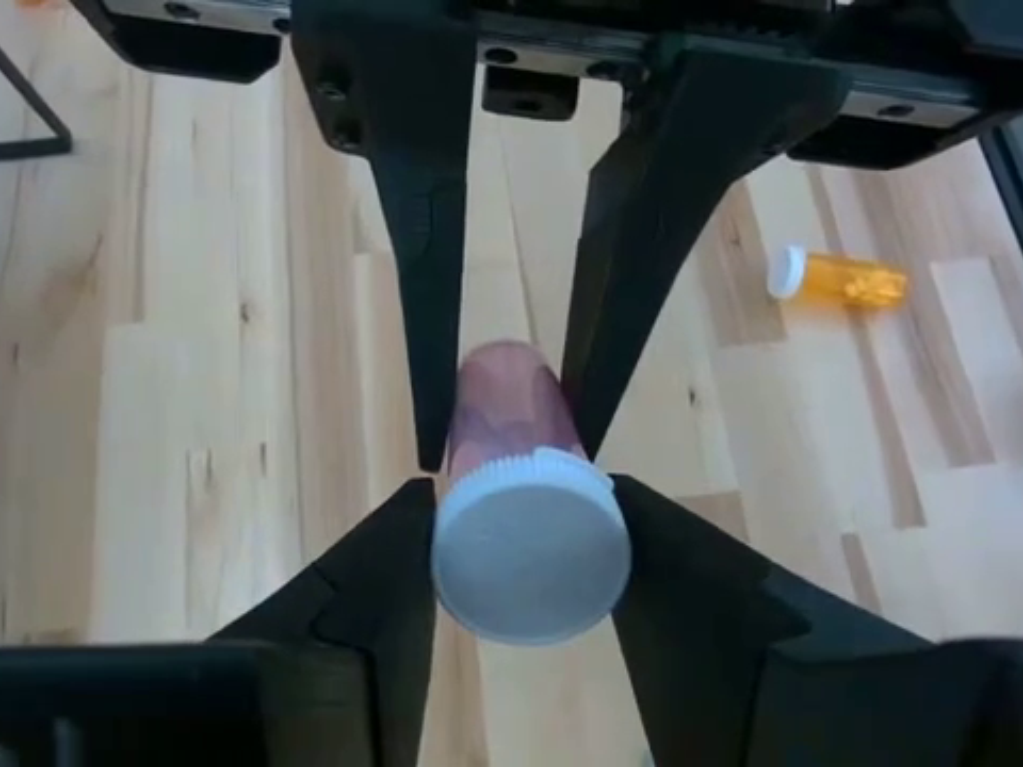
Along the camera's viewing axis, the white cap located at (533,540) is 9 centimetres out.
